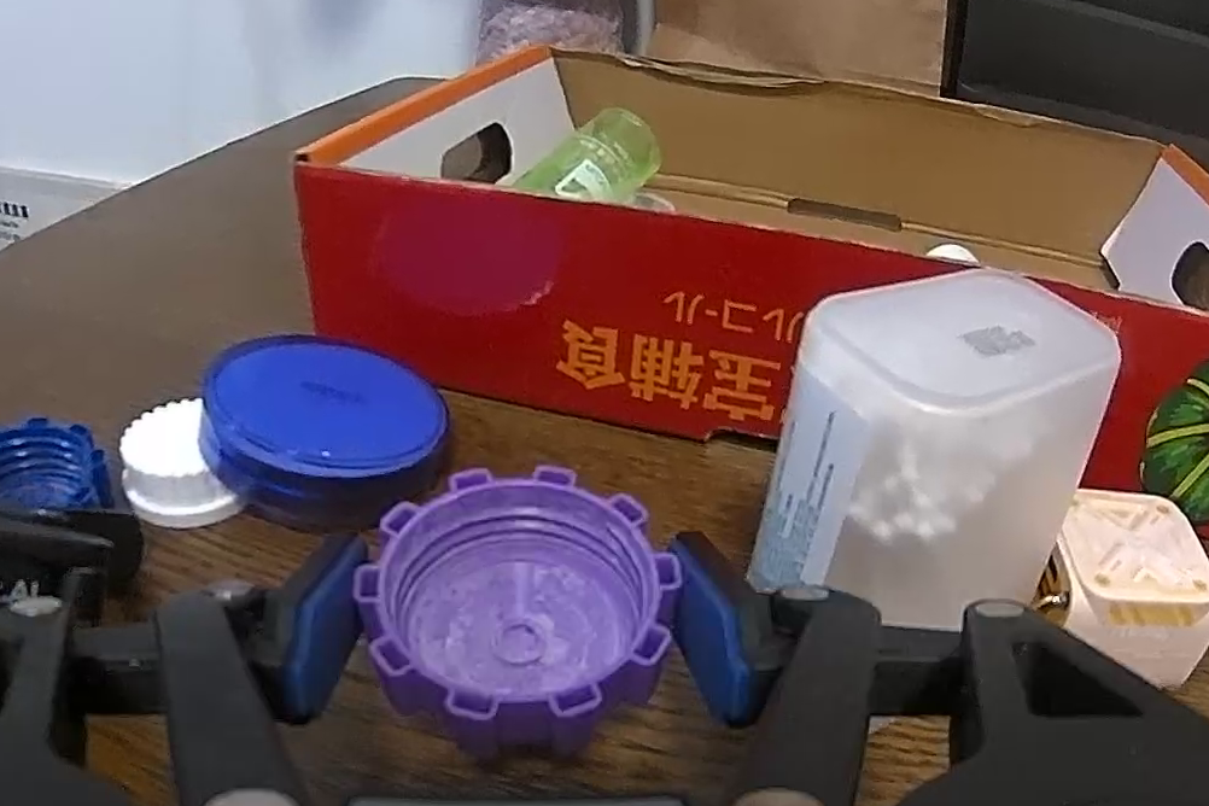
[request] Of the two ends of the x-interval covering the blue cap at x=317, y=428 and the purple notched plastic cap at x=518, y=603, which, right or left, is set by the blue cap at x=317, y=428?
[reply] Left.
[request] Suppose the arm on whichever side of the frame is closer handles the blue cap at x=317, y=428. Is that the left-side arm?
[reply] Yes.
